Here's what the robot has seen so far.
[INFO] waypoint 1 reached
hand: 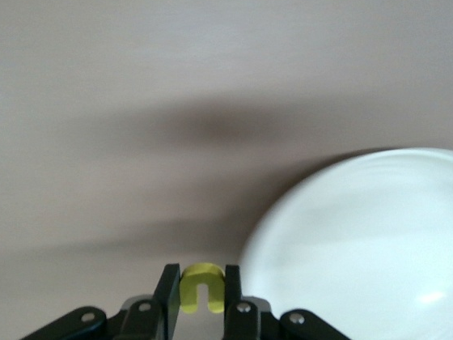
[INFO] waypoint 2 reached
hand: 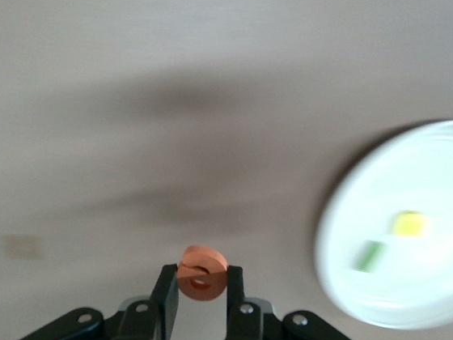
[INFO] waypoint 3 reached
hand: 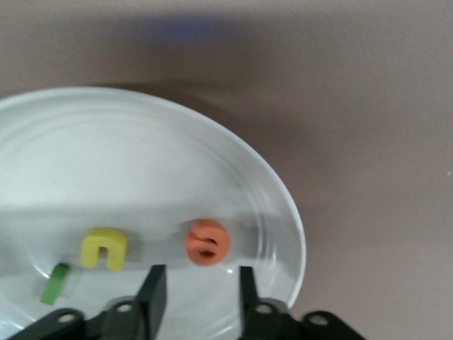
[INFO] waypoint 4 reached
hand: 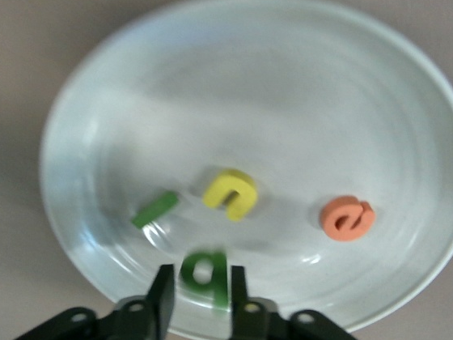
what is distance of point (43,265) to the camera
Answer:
217 millimeters
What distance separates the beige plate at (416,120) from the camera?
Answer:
137 millimeters
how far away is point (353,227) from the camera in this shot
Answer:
170 millimeters
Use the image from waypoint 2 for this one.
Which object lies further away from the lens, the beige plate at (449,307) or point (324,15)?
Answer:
The beige plate at (449,307)
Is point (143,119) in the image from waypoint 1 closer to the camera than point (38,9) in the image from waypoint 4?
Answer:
Nope
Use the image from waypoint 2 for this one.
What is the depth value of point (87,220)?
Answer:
254 millimeters
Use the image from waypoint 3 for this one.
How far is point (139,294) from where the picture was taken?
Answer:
130 millimeters
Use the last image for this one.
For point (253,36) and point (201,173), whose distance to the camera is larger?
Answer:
Point (201,173)
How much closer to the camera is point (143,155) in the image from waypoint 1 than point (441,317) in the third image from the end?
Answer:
87 millimeters
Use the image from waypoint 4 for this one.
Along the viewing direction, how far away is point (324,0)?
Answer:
126 millimeters
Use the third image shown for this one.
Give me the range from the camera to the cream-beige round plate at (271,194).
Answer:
160 millimeters
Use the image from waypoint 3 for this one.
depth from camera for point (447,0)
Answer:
138 millimeters
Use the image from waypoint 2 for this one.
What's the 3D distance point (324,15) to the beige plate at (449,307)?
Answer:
294 millimeters
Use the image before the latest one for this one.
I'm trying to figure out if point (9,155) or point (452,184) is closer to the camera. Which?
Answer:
Point (9,155)
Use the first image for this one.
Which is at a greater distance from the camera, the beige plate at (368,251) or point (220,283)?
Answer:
The beige plate at (368,251)
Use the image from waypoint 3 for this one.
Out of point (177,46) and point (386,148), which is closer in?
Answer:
Point (177,46)
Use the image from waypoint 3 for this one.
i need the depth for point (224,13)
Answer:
135 millimeters
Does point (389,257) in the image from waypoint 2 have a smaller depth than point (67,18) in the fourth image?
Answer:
Nope
